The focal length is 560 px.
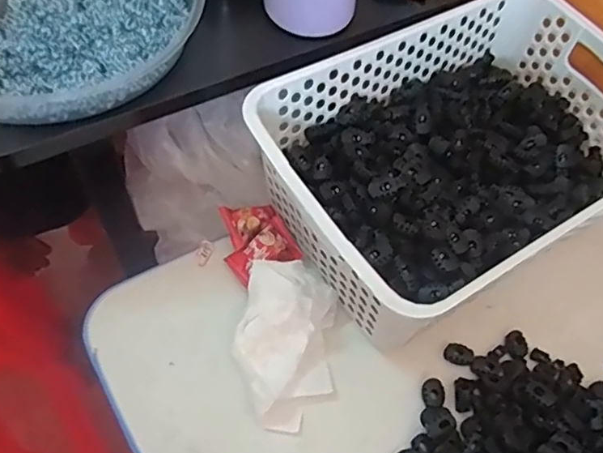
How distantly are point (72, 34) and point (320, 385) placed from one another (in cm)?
29.7

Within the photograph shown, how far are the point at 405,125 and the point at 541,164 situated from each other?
0.118 meters

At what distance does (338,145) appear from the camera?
457 mm

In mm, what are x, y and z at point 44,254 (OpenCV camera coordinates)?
(-460, 54, 1037)

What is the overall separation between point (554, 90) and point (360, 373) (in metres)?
0.331

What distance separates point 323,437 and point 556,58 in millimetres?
400

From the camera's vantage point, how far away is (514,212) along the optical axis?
434mm

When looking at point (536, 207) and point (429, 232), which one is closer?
point (429, 232)

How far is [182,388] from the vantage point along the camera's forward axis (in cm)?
40.8

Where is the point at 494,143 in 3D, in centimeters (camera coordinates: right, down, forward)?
(16.6, -7.0, 47.8)

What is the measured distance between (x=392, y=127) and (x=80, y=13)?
9.50 inches

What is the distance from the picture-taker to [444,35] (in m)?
0.490

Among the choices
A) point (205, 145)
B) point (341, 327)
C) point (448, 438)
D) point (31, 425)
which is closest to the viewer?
point (448, 438)

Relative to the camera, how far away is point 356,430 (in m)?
0.391

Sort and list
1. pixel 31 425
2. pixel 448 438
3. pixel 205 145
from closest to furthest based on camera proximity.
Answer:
pixel 448 438
pixel 205 145
pixel 31 425

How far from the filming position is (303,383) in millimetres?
405

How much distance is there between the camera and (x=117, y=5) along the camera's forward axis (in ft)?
1.387

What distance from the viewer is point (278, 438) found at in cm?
38.7

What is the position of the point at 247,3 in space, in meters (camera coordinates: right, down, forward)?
(-0.045, -0.189, 0.503)

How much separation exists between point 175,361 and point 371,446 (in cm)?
15.7

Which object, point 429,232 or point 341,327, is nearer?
point 429,232

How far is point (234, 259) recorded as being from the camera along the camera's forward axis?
1.509 ft

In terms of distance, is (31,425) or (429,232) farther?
(31,425)
